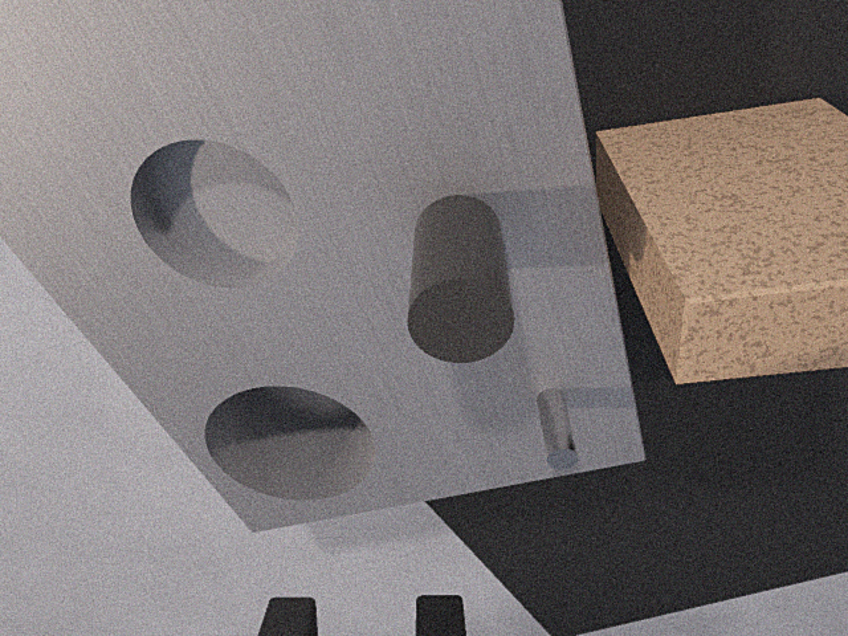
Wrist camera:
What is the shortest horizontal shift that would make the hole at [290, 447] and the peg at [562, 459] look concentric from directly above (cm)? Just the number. 8.1
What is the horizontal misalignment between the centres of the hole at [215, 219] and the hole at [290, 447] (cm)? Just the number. 7.9
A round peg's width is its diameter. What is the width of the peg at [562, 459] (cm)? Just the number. 0.8
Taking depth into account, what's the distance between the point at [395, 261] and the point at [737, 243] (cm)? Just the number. 7.4
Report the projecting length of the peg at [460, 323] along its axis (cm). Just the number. 3.4
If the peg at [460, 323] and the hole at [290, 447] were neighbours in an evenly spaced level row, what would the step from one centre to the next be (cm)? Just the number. 9.1
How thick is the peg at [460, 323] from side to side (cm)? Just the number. 2.0
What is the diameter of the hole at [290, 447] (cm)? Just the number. 5.3
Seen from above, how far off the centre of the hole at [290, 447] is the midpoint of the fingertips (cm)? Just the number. 5.1
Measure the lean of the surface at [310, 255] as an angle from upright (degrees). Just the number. 90
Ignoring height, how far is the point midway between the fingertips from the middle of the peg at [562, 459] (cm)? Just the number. 4.7
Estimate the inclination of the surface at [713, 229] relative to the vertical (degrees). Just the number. 0
